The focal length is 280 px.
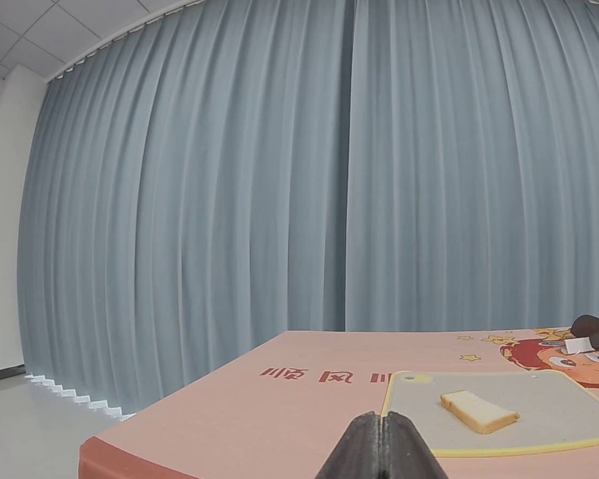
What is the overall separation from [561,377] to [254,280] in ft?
4.099

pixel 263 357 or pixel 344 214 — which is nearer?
pixel 263 357

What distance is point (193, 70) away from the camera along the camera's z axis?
1657 mm

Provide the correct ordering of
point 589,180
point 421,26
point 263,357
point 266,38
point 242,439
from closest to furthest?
point 242,439 < point 263,357 < point 589,180 < point 421,26 < point 266,38

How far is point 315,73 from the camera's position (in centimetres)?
138.5

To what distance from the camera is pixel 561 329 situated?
1.600 feet

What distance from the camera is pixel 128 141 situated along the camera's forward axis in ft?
5.675

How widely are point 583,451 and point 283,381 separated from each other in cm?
36.3

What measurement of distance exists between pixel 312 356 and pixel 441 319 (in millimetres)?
815

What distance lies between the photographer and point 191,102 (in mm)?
1604

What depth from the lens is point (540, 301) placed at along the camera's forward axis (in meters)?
0.925

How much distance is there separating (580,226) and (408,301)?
0.943 meters

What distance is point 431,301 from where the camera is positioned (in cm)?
109.0

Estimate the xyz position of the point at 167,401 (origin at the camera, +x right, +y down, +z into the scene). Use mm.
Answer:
(-172, 190, 307)

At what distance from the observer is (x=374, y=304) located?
1.166 metres

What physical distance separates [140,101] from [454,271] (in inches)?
84.59

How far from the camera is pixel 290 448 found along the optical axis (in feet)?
0.679

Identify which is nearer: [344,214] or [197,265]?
[344,214]

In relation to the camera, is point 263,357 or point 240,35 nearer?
point 263,357

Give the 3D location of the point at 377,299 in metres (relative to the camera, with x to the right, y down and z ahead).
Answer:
(0.331, 0.257, 1.162)

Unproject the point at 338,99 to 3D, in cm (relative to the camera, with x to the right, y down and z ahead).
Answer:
(16.3, -68.6, 131.0)

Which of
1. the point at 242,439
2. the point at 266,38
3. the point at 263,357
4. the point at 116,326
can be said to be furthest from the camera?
the point at 116,326

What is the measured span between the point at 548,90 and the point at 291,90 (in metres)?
1.347
